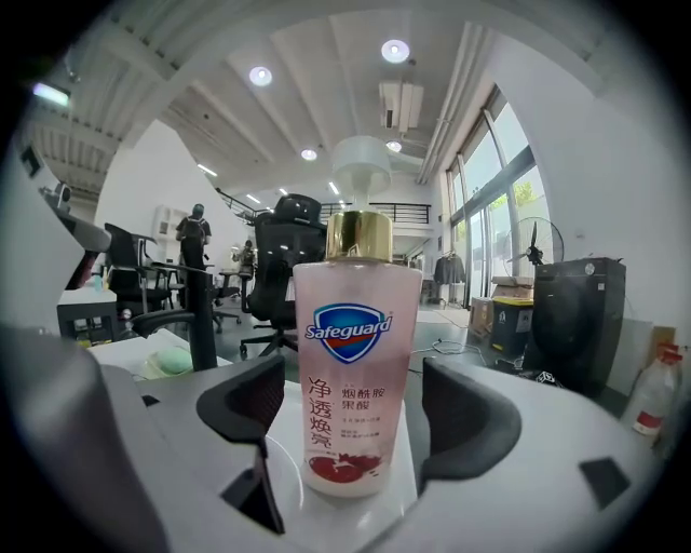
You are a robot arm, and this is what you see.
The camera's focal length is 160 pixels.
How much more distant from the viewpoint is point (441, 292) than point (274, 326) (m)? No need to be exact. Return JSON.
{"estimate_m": 4.1}
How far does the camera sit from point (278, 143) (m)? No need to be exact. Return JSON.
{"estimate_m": 5.3}
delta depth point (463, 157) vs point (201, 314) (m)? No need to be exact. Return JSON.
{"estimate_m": 3.4}
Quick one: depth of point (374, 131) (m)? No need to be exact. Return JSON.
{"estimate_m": 4.6}
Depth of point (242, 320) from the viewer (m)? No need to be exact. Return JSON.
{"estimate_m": 2.0}
